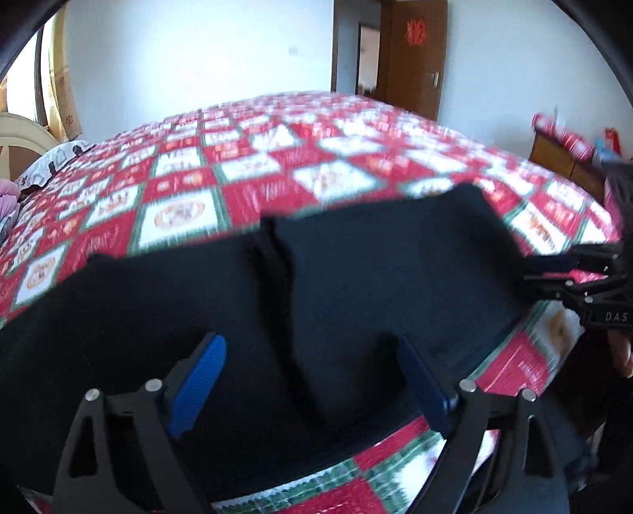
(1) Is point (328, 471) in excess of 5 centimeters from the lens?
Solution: yes
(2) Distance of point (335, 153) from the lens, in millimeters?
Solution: 330 millimeters
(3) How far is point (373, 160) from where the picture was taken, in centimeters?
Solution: 30.3 centimeters
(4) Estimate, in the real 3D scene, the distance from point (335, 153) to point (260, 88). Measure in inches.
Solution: 86.0 inches
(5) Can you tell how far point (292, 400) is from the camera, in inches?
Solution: 4.0 inches
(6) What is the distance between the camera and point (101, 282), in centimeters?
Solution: 11.5 centimeters
